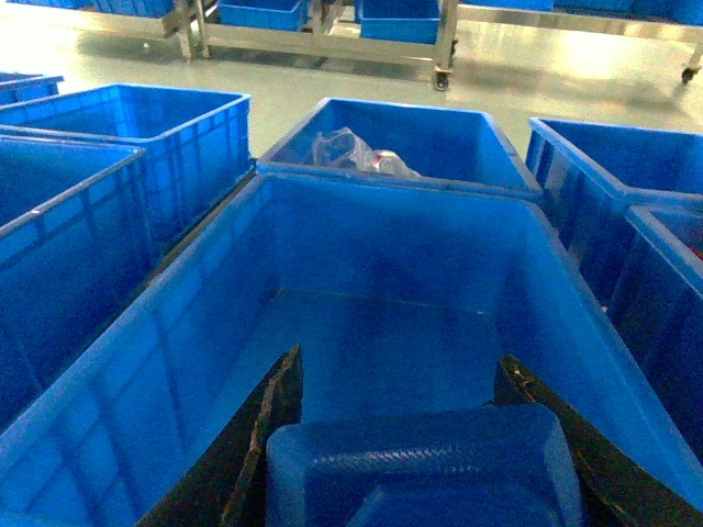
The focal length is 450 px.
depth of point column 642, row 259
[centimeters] It's about 46.9cm away.
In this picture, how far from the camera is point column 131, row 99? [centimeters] Depth: 97.0cm.
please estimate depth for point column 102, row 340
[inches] 9.9in from the camera.
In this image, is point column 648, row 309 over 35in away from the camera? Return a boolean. false
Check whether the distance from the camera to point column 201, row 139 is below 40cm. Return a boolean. false
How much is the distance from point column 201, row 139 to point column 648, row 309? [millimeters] My estimate is 691mm.
